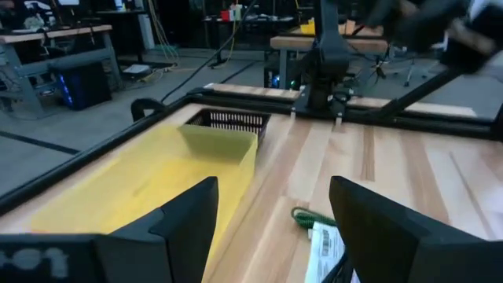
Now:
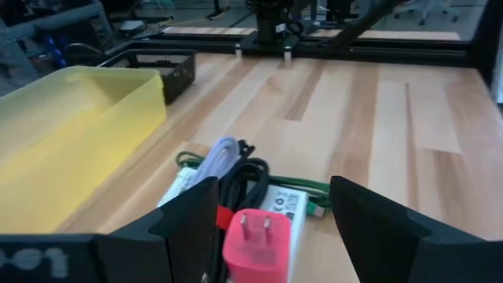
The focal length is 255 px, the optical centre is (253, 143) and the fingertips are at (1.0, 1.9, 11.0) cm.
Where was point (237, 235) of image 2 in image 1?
out of view
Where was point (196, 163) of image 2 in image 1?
[312, 218]
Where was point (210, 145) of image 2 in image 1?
[306, 200]
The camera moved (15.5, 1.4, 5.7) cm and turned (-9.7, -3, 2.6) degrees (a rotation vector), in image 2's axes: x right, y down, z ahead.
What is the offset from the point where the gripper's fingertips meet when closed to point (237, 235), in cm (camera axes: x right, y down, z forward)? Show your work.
In image 1: out of view, so can't triangulate
Estimated depth ~ 13.9 cm
Right of the camera = (x - centre x) * depth / focal length = (237 - 253) * 13.9 / 255 = -0.9 cm
Down from the camera = (y - centre y) * depth / focal length = (235 - 143) * 13.9 / 255 = 5.0 cm
Offset = (right, down, depth) - fingertips = (-0.9, 5.0, 13.9) - (1.0, 1.9, 11.0) = (-1.9, 3.1, 2.9) cm
Between the fingers? no
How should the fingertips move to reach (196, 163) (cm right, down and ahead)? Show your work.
In image 1: (312, 218)
Lens distortion: small
With the camera's turn undone = (312, 218) rotated by (9.7, 3, -2.6) degrees = (326, 171)
Shift in x = 326 - 196 = 130 px
Pixels from centre = 326 - 253 = 73 px
Depth = (focal length * move right - pixels from centre * move ahead) / shift = (255 * 15.5 - 73 * 5.7) / 130 = (3952.5 - 416.1) / 130 = 3536.4 / 130 = 27.2 cm
Right of the camera = (x - centre x) * depth / focal length = (196 - 253) * 27.2 / 255 = -6.1 cm
Down from the camera = (y - centre y) * depth / focal length = (163 - 143) * 27.2 / 255 = 2.1 cm
Offset = (right, down, depth) - fingertips = (-6.1, 2.1, 27.2) - (1.0, 1.9, 11.0) = (-7.1, 0.2, 16.2) cm
Between the fingers? no
